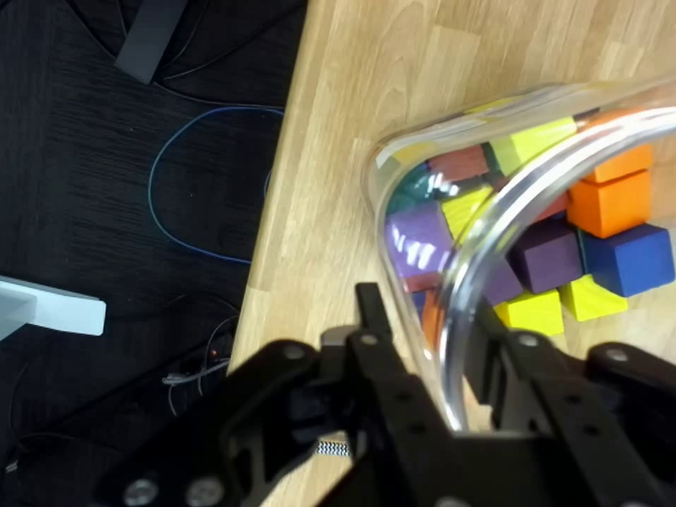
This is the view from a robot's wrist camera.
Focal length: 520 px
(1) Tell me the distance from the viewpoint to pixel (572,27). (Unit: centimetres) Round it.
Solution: 27 centimetres
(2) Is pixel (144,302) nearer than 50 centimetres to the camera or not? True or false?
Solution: False
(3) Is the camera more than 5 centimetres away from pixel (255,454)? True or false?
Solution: True
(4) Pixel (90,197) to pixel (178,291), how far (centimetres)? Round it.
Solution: 26 centimetres
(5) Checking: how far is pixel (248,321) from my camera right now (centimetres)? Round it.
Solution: 32 centimetres
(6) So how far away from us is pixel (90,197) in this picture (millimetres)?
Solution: 1029 millimetres
